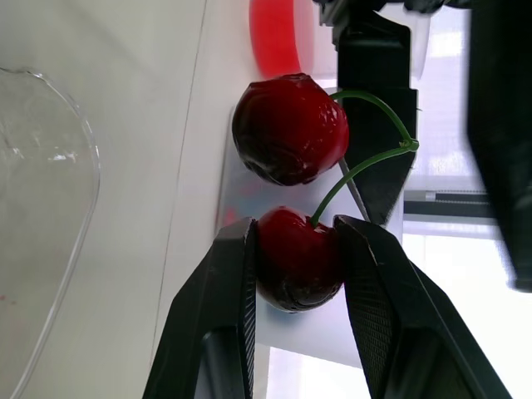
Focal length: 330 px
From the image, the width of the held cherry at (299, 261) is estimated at 2.2 cm.
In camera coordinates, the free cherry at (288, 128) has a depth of 8.8 cm.
